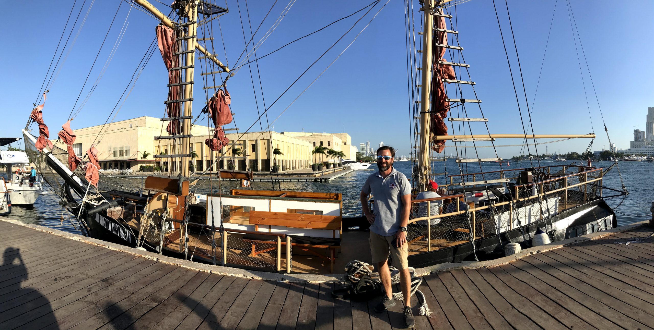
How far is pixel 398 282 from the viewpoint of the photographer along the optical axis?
4.02 metres

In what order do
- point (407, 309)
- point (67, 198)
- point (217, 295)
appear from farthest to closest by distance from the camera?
point (67, 198) → point (217, 295) → point (407, 309)

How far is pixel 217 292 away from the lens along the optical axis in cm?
397

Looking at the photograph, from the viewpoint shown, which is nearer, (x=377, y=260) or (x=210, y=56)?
(x=377, y=260)

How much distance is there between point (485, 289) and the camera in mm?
3840

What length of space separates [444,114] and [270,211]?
7543mm

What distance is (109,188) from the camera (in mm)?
34375

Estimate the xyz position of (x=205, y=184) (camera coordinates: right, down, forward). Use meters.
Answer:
(-17.38, 2.84, 42.19)

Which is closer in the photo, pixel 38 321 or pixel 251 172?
pixel 38 321

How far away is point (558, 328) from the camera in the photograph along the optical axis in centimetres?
295

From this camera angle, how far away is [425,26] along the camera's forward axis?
10164 mm

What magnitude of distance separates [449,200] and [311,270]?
498cm

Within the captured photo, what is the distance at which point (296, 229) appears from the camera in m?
6.80

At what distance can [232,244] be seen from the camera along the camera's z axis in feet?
22.6

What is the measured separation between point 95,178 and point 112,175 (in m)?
51.4

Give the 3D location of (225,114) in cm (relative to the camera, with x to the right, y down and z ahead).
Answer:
(-336, -165, 977)

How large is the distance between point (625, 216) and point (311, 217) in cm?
2165

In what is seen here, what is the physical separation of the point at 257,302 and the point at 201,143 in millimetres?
59505

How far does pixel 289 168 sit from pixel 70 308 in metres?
67.7

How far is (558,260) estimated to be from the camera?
186 inches

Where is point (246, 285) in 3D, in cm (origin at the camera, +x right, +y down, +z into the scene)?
(-115, 172, 422)

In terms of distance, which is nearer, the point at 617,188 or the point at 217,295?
the point at 217,295

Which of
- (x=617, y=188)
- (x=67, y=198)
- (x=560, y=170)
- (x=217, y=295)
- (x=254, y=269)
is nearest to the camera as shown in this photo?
(x=217, y=295)
